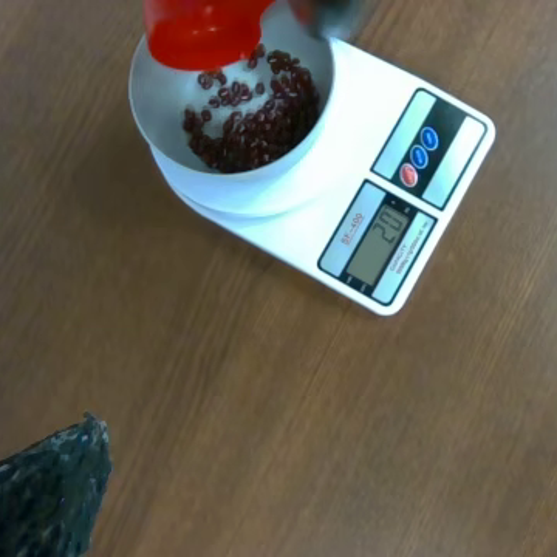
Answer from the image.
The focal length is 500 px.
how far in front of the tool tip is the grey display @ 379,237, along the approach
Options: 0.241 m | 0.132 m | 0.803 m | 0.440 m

0.241 m

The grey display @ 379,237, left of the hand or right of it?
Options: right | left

right

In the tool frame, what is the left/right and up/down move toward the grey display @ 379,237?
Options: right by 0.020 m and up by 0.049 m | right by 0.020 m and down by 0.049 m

right by 0.020 m and down by 0.049 m

